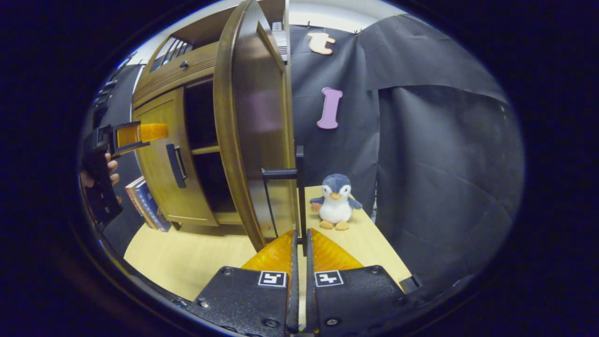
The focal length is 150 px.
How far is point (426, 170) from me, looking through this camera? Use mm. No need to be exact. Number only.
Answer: 515
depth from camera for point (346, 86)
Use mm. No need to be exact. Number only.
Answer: 878
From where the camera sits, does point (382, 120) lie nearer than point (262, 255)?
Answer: No.
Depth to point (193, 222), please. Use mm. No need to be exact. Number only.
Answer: 451
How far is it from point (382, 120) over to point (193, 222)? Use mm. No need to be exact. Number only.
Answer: 1234
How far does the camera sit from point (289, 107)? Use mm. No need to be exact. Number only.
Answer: 337
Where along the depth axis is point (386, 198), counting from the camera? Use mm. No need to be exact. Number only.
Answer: 930
